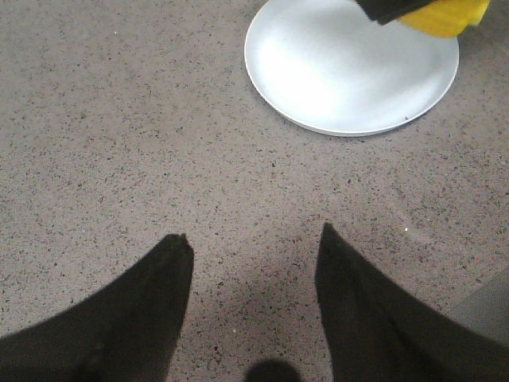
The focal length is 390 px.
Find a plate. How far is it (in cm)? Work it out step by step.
Pixel: (343, 75)
Edges: (247, 35), (436, 103)
Apparent span = √((436 - 247)² + (103 - 35)²) = 201 px
Real span ≈ 17.5 cm
Distance from the camera = focal length × real span / apparent span = 390 × 17.5 / 201 = 34.0 cm
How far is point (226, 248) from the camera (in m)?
0.293
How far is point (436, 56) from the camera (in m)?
0.346
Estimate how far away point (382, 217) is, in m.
0.293
